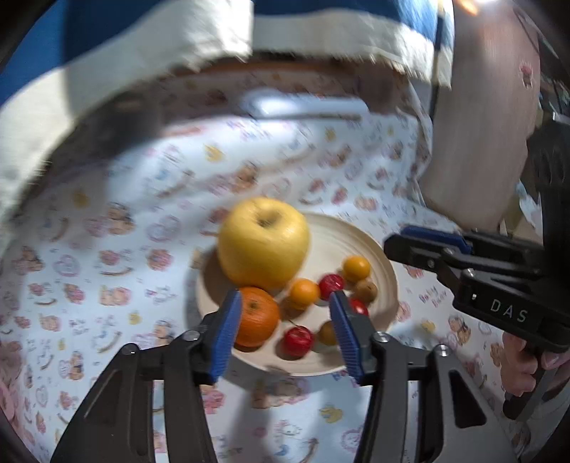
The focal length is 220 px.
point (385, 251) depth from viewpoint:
14 cm.
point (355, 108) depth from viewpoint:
22 cm.
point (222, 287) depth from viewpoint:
21 cm.
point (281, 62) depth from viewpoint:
28 cm.
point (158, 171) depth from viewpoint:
16 cm.
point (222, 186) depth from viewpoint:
20 cm.
